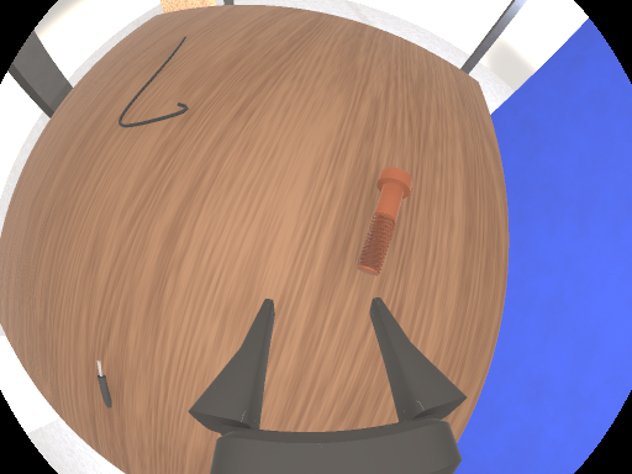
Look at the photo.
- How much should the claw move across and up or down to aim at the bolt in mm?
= right by 50; up by 51
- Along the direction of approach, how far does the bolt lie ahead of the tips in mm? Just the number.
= 40
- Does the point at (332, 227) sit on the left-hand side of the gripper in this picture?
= nope
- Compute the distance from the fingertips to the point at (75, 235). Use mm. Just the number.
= 286
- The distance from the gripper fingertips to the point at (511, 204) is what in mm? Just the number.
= 423
